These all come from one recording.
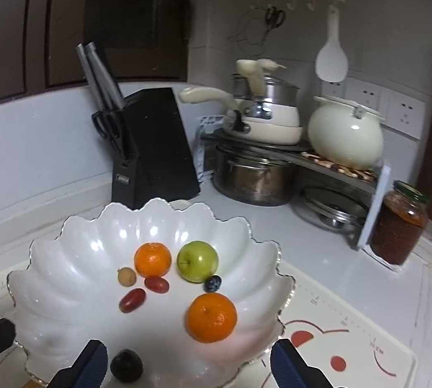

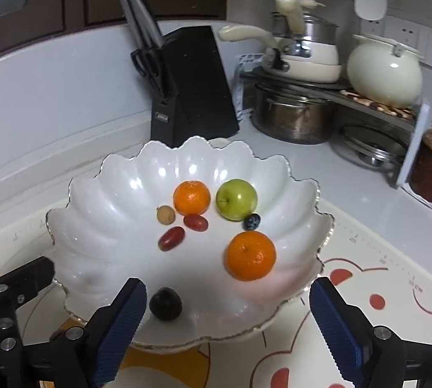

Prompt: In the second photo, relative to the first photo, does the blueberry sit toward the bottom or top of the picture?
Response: top

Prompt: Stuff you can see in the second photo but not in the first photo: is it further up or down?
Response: down

